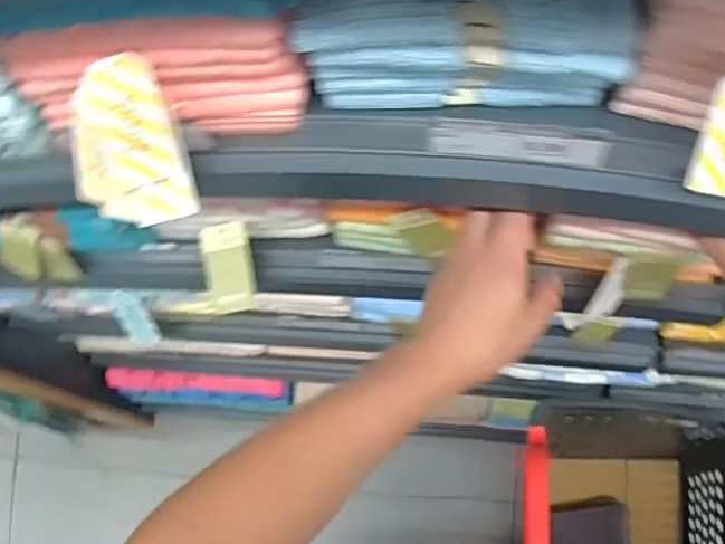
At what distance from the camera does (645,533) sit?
52.94 inches

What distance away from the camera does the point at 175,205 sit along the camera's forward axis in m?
0.402

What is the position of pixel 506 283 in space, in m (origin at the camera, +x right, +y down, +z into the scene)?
(0.092, 0.006, 0.434)

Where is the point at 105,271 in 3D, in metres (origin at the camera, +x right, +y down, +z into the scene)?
(-0.257, -0.009, 0.657)

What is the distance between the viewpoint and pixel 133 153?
37.9 centimetres

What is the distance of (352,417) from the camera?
1.289 ft

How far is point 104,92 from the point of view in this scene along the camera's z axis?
0.356 m

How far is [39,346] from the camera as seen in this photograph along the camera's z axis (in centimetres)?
104.6

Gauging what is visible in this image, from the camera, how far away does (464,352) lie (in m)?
0.415

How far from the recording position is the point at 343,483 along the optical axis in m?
0.383

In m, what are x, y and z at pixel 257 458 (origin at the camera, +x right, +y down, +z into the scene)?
(-0.060, 0.102, 0.372)

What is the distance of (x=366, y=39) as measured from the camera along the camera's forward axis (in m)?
0.345
